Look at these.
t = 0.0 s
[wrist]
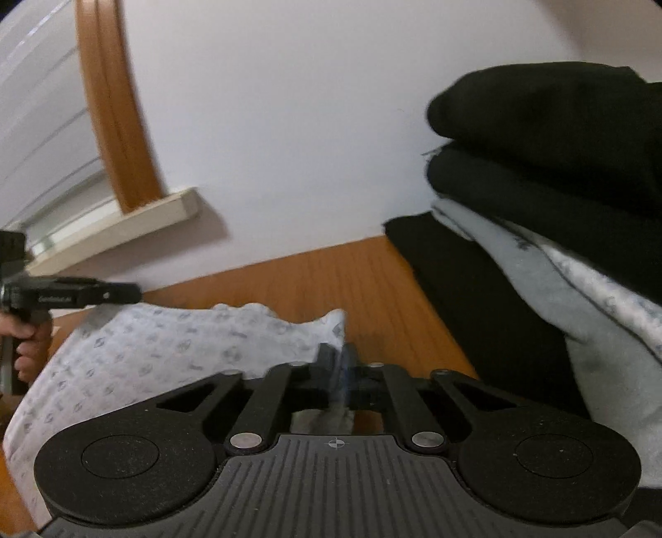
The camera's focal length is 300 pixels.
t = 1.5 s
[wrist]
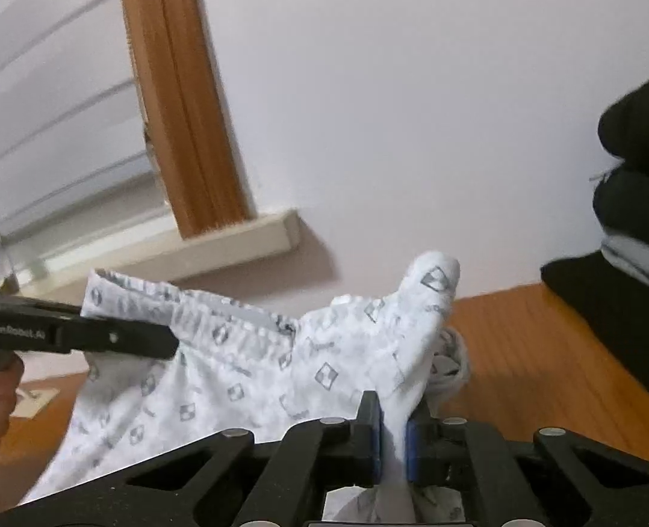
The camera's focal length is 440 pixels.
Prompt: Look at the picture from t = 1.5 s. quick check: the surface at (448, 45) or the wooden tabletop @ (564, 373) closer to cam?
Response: The wooden tabletop @ (564, 373), by the look of it.

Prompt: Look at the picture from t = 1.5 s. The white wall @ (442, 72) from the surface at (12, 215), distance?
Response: Around 0.553 metres.

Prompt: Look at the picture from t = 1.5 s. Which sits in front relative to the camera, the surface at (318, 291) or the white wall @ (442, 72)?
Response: The white wall @ (442, 72) is nearer the lens.

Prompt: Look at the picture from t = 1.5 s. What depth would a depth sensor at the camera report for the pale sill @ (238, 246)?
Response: I'd estimate 0.370 metres.

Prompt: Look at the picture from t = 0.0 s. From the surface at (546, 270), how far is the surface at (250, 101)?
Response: Looks like 0.314 metres.

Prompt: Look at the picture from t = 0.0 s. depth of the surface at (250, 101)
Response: Somewhere near 0.285 metres.

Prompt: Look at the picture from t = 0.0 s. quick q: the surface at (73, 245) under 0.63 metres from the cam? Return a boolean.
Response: True

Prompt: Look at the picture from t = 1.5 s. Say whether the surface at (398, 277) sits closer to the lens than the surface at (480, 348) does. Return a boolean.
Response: False

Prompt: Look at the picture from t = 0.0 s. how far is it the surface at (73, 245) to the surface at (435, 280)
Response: approx 0.438 metres

